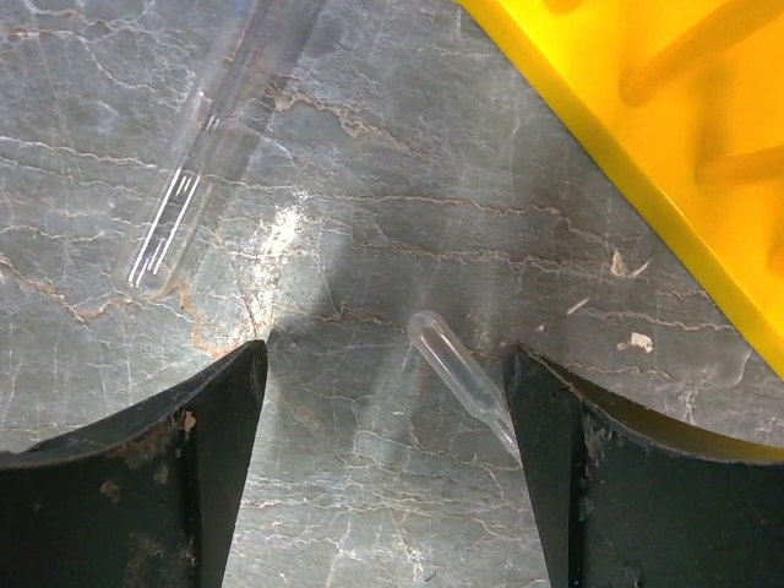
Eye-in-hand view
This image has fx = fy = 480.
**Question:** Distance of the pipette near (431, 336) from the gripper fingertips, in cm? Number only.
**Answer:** 1.6

